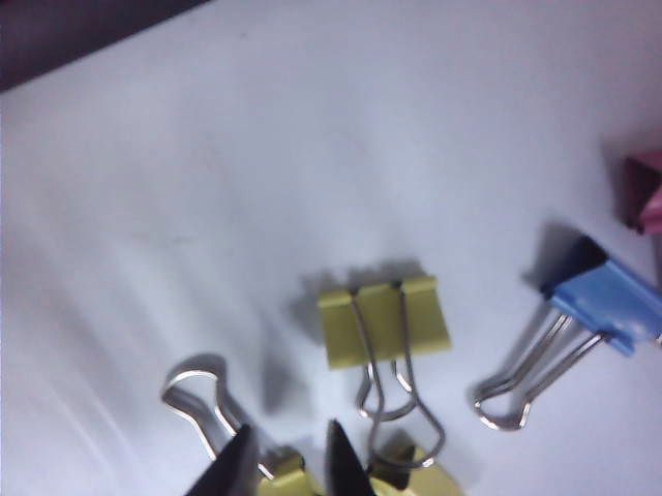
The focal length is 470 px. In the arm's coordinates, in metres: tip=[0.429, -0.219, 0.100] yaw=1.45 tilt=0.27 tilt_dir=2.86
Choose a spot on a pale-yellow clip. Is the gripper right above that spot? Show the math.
Pale-yellow clip: at (286, 477)
Where the gripper would land: (296, 404)
Gap right in the picture ≈ -0.003 m
Gap up in the picture ≈ -0.018 m
Picture right, in the arm's axes = (cos(yaw), sin(yaw)) = (cos(1.45), sin(1.45)) = (0.121, 0.993)
Picture up, in the arm's axes = (-sin(yaw), cos(yaw)) = (-0.993, 0.121)
Move = gap right · picture right + gap up · picture up = -0.003 · (0.121, 0.993) + (-0.018) · (-0.993, 0.121) = (0.018, -0.005) m
New position = tip + move = (0.429, -0.219) + (0.018, -0.005) = (0.447, -0.224) m
Length of the move = √(0.018² + (-0.005)²) = 0.019 m
Lined up (within 0.02 m)? 0.019 < 0.02, so yes
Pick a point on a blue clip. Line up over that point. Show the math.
Blue clip: at (610, 306)
Where the gripper would land: (296, 404)
Gap right in the picture ≈ 0.064 m
Gap up in the picture ≈ 0.027 m
Picture right, in the arm's axes = (cos(yaw), sin(yaw)) = (cos(1.45), sin(1.45)) = (0.121, 0.993)
Picture up, in the arm's axes = (-sin(yaw), cos(yaw)) = (-0.993, 0.121)
Move = gap right · picture right + gap up · picture up = 0.064 · (0.121, 0.993) + 0.027 · (-0.993, 0.121) = (-0.019, 0.067) m
New position = tip + move = (0.429, -0.219) + (-0.019, 0.067) = (0.410, -0.152) m
Length of the move = √((-0.019)² + 0.067²) = 0.070 m
Lined up before the move (within 0.02 m)? 0.070 ≥ 0.02, so no
